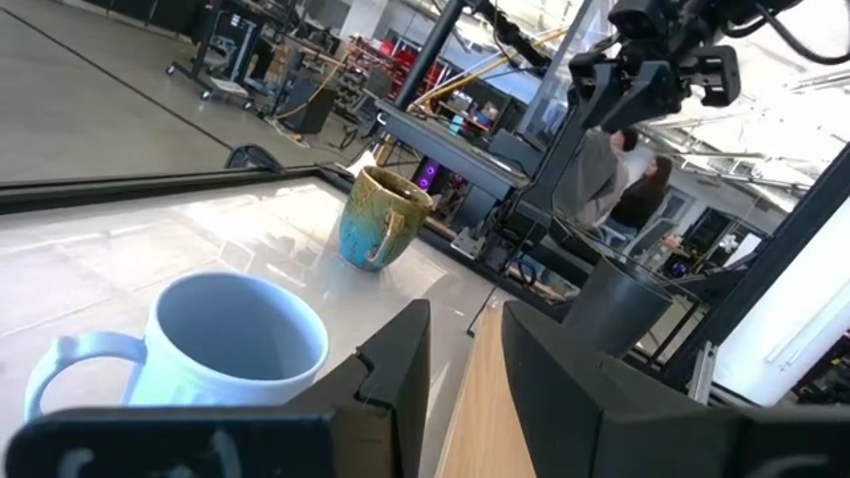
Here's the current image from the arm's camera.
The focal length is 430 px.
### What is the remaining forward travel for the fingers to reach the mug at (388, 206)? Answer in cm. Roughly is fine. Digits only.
33

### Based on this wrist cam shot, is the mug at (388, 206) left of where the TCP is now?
yep

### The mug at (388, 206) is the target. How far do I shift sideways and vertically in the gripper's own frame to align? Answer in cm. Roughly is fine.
left: 5, then down: 6

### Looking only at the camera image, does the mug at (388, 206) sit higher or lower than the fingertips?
higher

